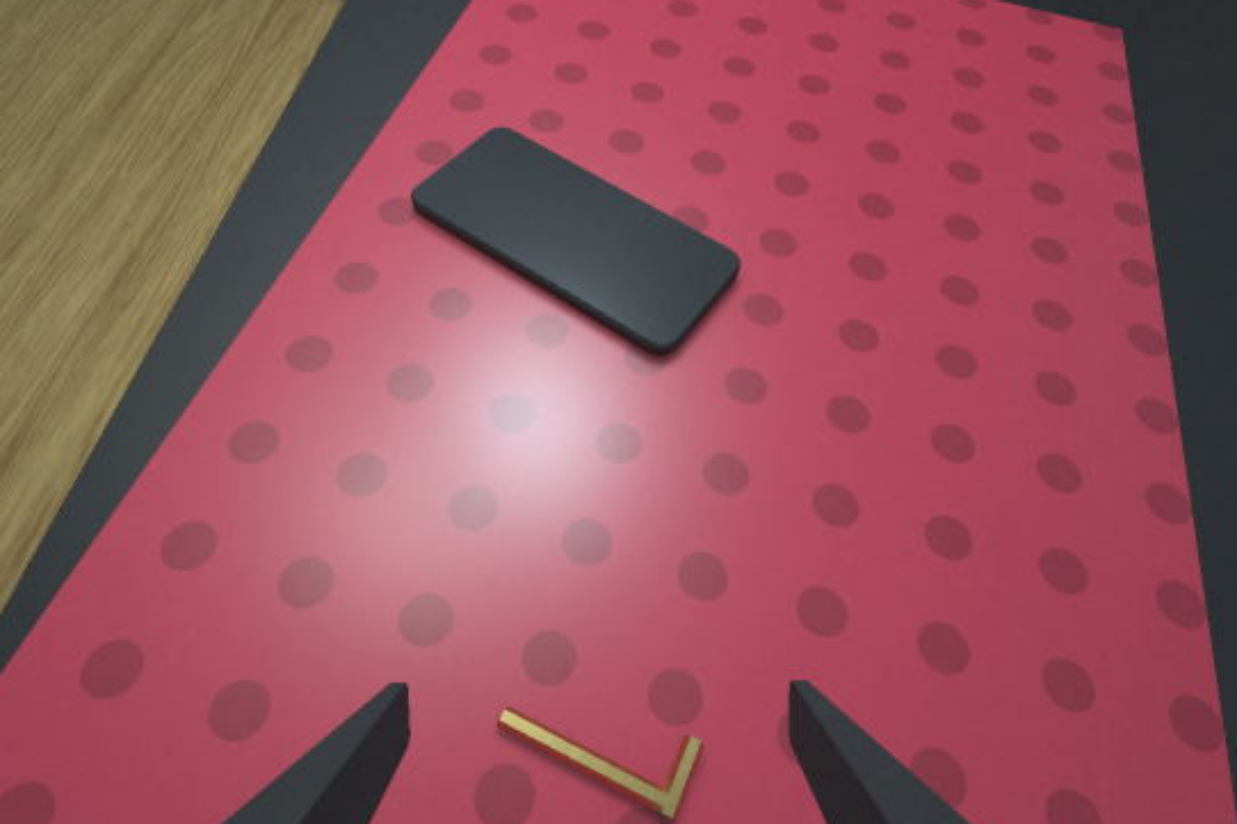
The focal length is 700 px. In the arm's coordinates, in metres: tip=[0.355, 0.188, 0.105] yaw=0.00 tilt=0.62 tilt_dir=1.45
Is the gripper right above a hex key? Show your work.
Hex key: at (608, 768)
Where the gripper would land if lowered straight down: (580, 751)
Offset right in the image ≈ 0.009 m
Offset up in the image ≈ -0.004 m
Image right, in the arm's axes = (cos(yaw), sin(yaw)) = (cos(0.00), sin(0.00)) = (1.000, 0.000)
Image up, in the arm's axes = (-sin(yaw), cos(yaw)) = (0.000, 1.000)
Move = offset right × image right + offset up × image up = 0.009 × (1.000, 0.000) + (-0.004) × (0.000, 1.000) = (0.009, -0.004) m
New position = tip + move = (0.355, 0.188) + (0.009, -0.004) = (0.364, 0.184) m
Distance to move = √(0.009² + (-0.004)²) = 0.010 m
Lined up (within 0.02 m)? 0.010 < 0.02, so yes
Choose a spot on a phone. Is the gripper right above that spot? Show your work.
Phone: at (578, 238)
Where the gripper would land if lowered straight down: (580, 751)
Offset right in the image ≈ -0.004 m
Offset up in the image ≈ 0.219 m
Image right, in the arm's axes = (cos(yaw), sin(yaw)) = (cos(0.00), sin(0.00)) = (1.000, 0.000)
Image up, in the arm's axes = (-sin(yaw), cos(yaw)) = (0.000, 1.000)
Move = offset right × image right + offset up × image up = -0.004 × (1.000, 0.000) + 0.219 × (0.000, 1.000) = (-0.004, 0.219) m
New position = tip + move = (0.355, 0.188) + (-0.004, 0.219) = (0.351, 0.407) m
Distance to move = √((-0.004)² + 0.219²) = 0.219 m
Lined up (within 0.02 m)? 0.219 ≥ 0.02, so no
